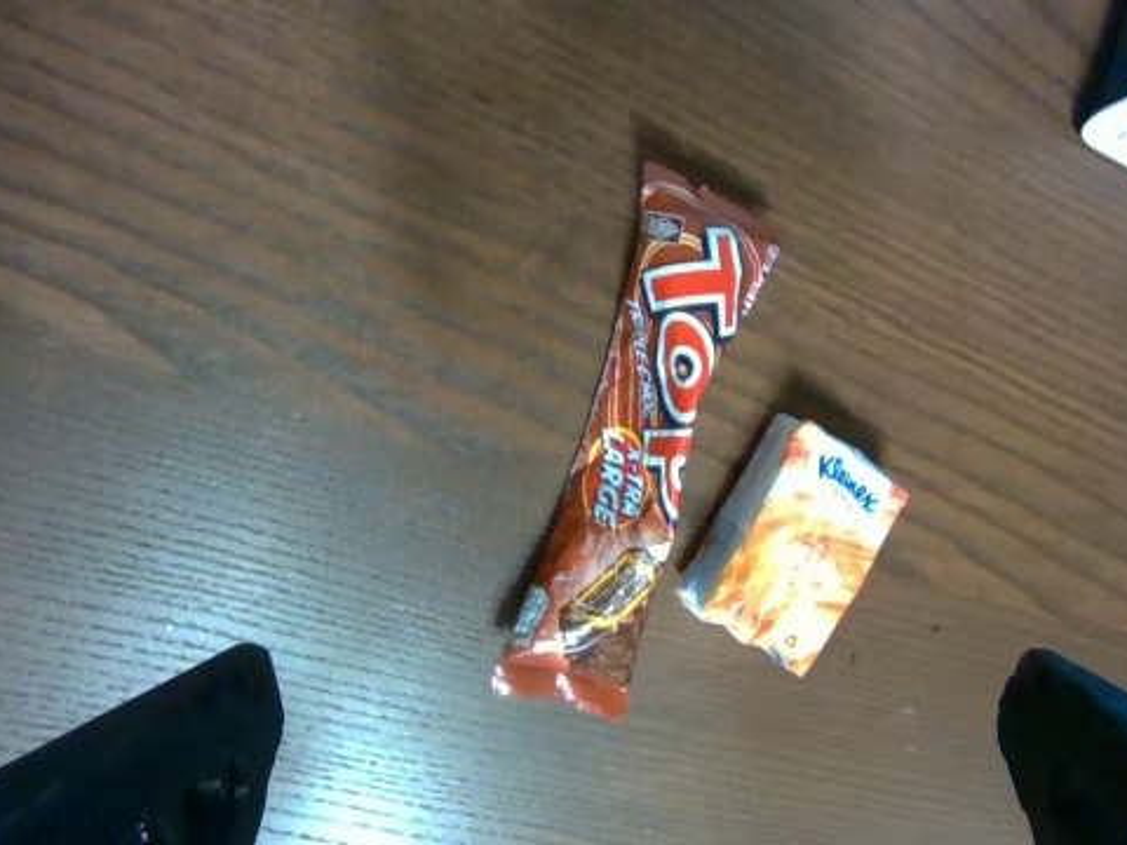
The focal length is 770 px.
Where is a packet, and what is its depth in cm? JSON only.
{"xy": [705, 254], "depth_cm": 22.3}
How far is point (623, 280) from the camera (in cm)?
25.3
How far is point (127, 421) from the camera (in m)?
0.217
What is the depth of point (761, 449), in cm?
26.4
